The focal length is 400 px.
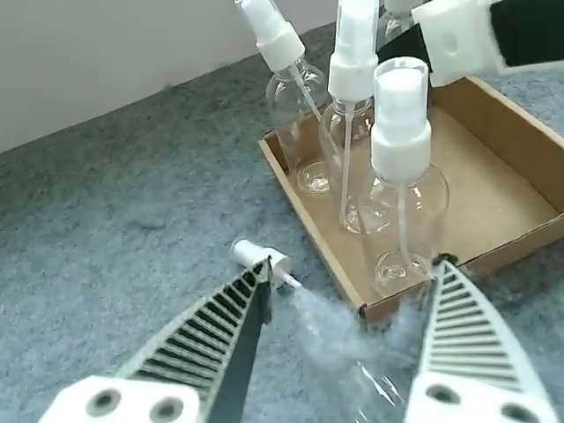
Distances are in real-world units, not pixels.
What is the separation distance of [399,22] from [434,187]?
0.434 feet

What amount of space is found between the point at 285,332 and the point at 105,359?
0.122 meters

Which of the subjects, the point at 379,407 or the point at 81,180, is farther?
the point at 81,180

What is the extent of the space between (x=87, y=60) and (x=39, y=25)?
4.9 cm

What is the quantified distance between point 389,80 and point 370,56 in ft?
0.168

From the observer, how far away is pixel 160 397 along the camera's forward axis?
0.246 feet

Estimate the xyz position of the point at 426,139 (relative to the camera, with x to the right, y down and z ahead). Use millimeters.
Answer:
(54, -27, 147)

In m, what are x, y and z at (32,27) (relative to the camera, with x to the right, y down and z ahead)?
(-0.231, -0.170, 0.368)

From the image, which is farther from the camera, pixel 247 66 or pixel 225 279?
pixel 247 66

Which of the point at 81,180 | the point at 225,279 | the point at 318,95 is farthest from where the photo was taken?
the point at 81,180

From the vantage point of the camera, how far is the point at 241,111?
384mm

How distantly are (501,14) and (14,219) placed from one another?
407 millimetres

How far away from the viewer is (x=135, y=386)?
0.077 m

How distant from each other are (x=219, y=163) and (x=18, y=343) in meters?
0.203

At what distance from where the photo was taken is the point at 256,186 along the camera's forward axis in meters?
0.322

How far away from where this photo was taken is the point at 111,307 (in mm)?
287

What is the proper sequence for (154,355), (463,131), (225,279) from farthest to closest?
(463,131) → (225,279) → (154,355)

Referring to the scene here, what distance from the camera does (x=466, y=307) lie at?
0.099 m

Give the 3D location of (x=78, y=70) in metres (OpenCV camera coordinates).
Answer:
(-0.206, -0.144, 0.406)

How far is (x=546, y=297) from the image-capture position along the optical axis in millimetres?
219

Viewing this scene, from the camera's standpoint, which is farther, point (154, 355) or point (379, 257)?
point (379, 257)

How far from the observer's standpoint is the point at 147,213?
1.093 feet

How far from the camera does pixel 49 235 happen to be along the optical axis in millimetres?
347
